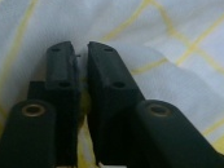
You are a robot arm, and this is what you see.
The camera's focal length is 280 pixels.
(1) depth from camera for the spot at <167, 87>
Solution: about 4.9 in
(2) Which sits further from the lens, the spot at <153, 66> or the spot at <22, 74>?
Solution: the spot at <153, 66>
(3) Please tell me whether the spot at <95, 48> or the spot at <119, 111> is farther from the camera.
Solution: the spot at <95, 48>
